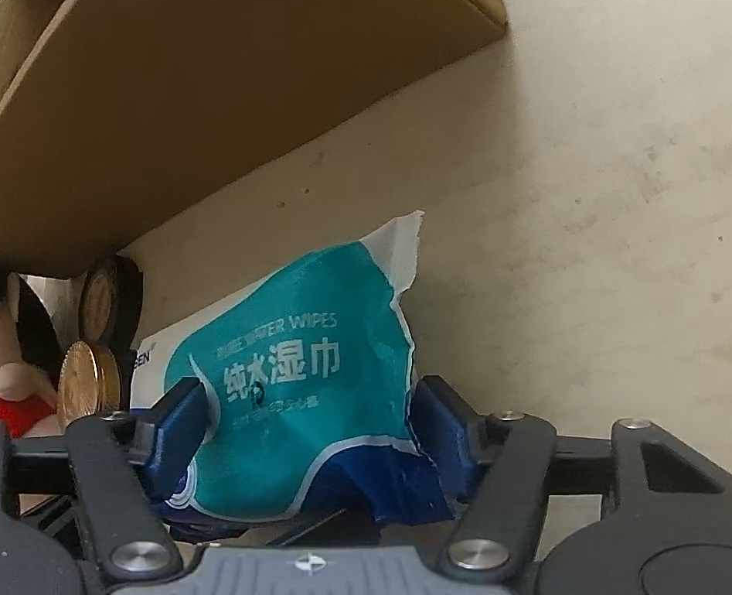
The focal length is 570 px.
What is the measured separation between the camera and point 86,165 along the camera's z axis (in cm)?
22.3

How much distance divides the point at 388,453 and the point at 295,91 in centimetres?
12.9

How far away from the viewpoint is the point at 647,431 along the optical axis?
0.087 m

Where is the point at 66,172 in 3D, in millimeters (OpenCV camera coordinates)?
(-132, -54, 228)

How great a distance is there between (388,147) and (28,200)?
0.597 ft

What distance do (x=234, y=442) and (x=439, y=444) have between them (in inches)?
1.82

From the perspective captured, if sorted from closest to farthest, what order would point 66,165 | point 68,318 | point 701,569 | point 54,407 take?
point 701,569 < point 66,165 < point 54,407 < point 68,318

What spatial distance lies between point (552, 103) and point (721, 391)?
0.302 ft

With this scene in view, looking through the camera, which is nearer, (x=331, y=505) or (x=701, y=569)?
(x=701, y=569)

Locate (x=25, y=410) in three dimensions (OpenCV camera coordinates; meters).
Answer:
(-0.199, 0.071, 0.297)

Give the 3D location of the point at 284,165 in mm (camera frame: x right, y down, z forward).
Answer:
(-33, -54, 232)

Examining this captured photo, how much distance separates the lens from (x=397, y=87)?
0.192 meters

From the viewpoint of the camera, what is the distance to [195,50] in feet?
0.530

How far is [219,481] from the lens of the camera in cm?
12.5

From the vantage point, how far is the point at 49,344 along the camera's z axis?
14.49 inches

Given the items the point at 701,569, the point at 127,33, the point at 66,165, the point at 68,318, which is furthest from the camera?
the point at 68,318

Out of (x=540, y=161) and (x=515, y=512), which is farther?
(x=540, y=161)

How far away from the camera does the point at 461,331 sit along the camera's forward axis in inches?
6.67

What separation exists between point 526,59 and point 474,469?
126 mm

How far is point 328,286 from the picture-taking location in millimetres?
124

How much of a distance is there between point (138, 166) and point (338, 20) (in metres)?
0.118

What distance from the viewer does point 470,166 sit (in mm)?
173

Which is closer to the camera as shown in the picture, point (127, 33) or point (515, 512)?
point (515, 512)
